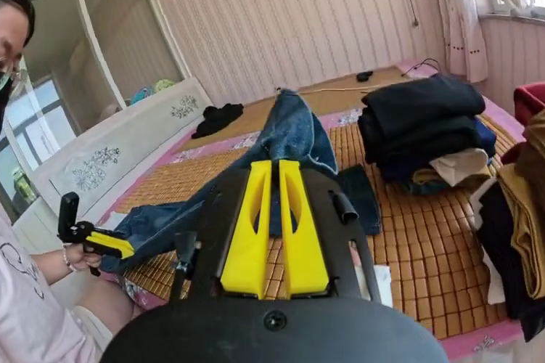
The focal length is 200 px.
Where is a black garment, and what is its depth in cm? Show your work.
Pixel: (215, 118)
Opposite edges: (199, 123), (243, 109)
Apparent size = sqrt((243 - 199)^2 + (123 - 109)^2) = 46 px
Actual size ≈ 43.0 cm
Distance from the camera = focal length * actual size / apparent size = 200 * 43.0 / 46 = 187.0 cm
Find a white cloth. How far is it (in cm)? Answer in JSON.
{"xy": [457, 167], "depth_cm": 33.8}
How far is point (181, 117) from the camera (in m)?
1.82
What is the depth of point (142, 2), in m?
1.53
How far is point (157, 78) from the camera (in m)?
2.00
